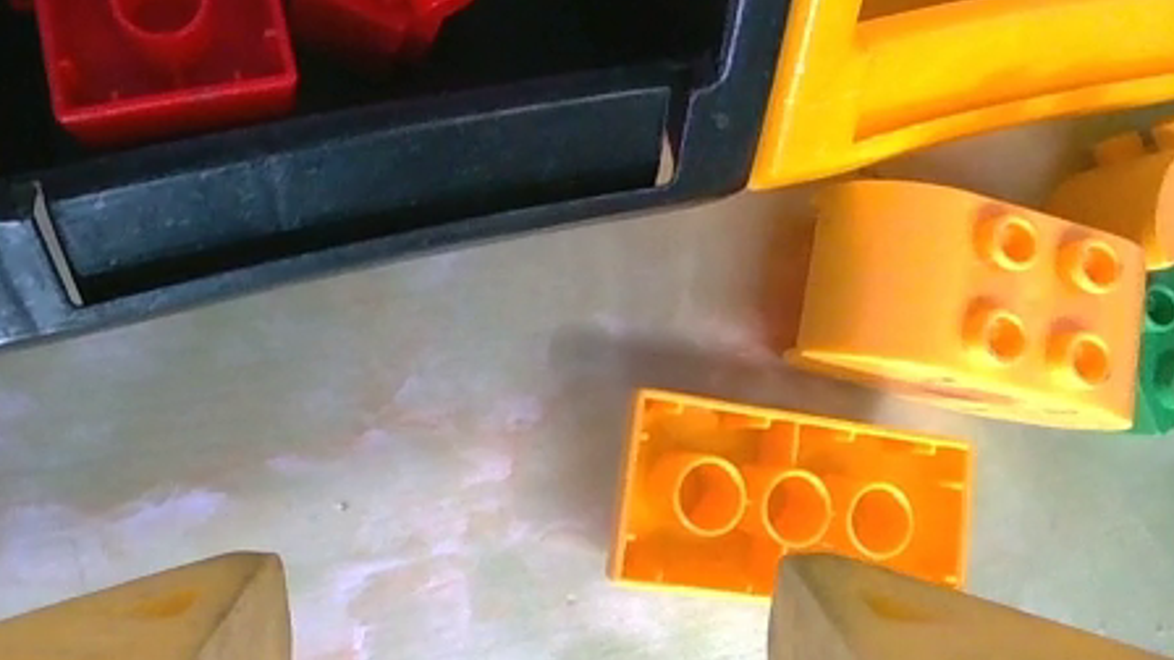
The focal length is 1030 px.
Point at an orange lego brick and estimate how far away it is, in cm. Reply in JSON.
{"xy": [729, 483], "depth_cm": 17.4}
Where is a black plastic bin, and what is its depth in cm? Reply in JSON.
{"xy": [601, 90], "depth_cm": 15.2}
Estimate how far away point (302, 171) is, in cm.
14.3
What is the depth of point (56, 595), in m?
0.166
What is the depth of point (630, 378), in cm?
19.3
